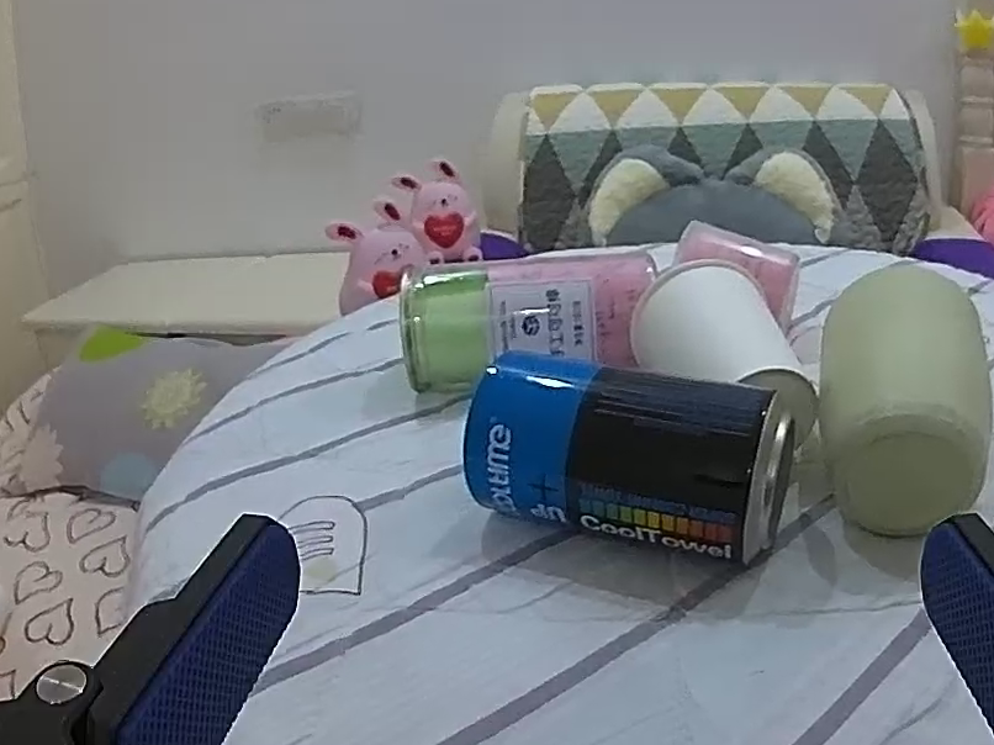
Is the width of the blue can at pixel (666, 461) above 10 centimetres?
no
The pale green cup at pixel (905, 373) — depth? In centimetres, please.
26.0
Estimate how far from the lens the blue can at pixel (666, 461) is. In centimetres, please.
24.5
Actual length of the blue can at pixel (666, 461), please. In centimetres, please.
11.5
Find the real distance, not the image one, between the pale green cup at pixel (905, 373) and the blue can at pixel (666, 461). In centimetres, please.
9.4
